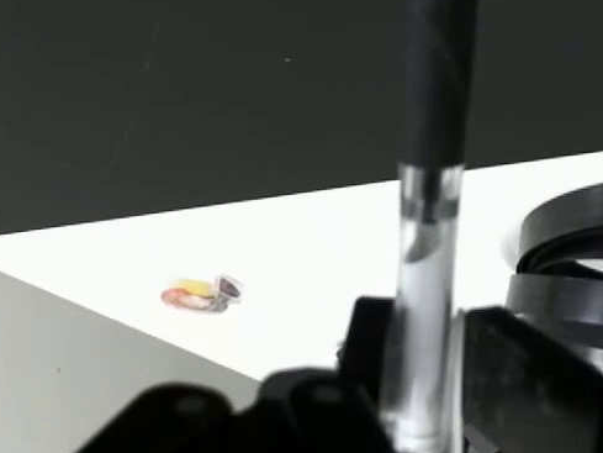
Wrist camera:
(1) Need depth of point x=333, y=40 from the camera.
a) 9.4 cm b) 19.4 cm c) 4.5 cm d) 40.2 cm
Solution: d) 40.2 cm
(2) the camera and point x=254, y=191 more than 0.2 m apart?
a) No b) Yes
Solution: b) Yes
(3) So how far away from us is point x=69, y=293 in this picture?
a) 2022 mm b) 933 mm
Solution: b) 933 mm
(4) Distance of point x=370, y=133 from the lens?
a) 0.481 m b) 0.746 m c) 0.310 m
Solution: a) 0.481 m
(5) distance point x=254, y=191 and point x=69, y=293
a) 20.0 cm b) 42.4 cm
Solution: b) 42.4 cm
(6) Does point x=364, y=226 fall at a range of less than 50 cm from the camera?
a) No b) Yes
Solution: a) No
